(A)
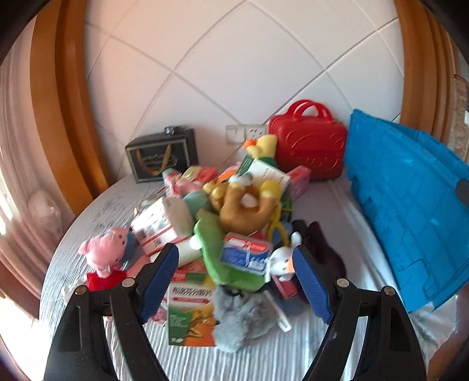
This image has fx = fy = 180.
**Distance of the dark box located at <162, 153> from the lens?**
62.0 cm

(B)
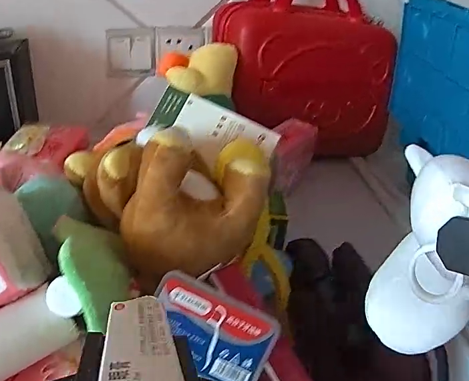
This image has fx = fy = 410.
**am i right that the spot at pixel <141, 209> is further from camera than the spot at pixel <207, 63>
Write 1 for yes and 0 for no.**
0

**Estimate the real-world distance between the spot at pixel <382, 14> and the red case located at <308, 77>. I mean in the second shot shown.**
30.2 cm

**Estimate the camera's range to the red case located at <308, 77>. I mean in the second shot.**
56.6 cm

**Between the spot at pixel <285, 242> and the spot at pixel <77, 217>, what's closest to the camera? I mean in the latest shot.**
the spot at pixel <77, 217>

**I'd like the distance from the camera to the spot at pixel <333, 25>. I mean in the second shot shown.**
55.2 cm

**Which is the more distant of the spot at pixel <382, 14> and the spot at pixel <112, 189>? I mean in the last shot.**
the spot at pixel <382, 14>

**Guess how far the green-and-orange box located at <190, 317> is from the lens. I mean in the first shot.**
24.9 cm

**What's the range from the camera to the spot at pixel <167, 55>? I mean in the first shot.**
48.8 cm

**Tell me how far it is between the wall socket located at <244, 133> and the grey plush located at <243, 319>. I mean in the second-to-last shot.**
62.9 cm

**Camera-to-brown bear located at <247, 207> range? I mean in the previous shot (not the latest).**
33.0 cm

